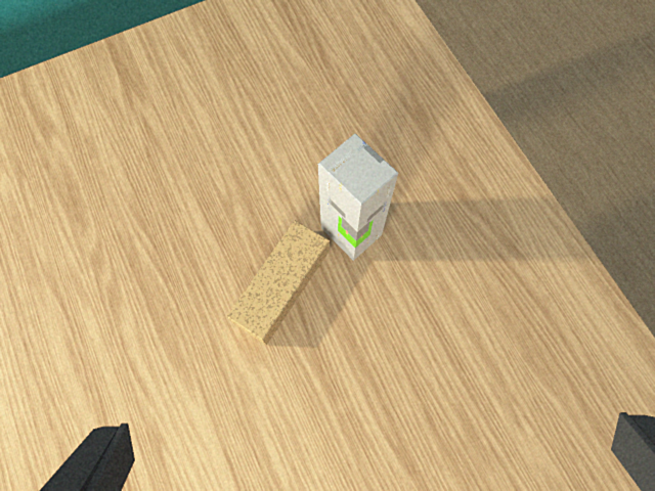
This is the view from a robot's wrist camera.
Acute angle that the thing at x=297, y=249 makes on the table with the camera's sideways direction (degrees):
58
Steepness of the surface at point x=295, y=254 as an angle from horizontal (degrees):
0
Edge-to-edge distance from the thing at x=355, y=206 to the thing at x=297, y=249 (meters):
0.009
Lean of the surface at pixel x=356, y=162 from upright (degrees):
90
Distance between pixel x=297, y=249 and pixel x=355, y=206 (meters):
0.092
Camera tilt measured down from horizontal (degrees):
71
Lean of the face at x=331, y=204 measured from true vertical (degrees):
0
